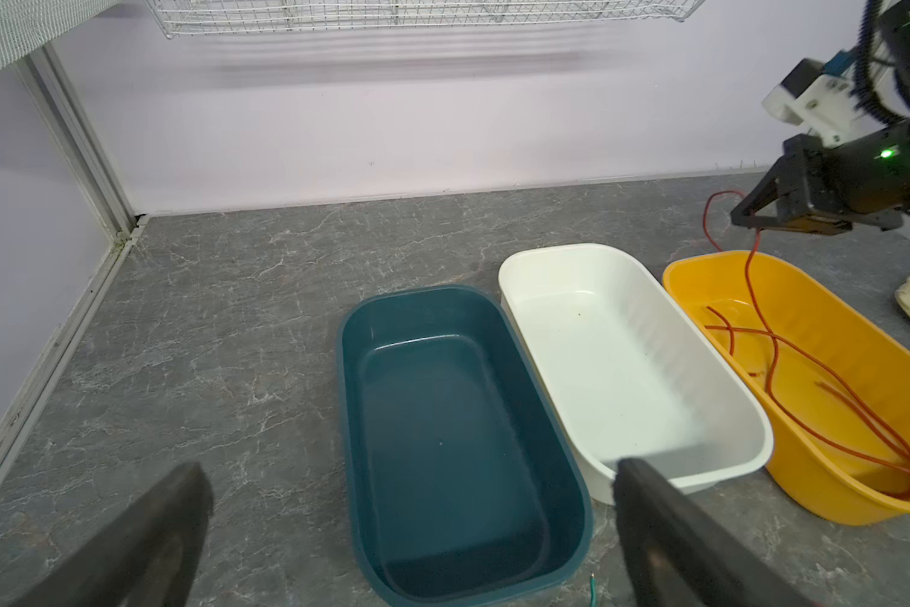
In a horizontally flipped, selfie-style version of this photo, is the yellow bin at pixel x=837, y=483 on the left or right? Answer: left
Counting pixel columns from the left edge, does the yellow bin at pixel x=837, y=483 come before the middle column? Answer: no
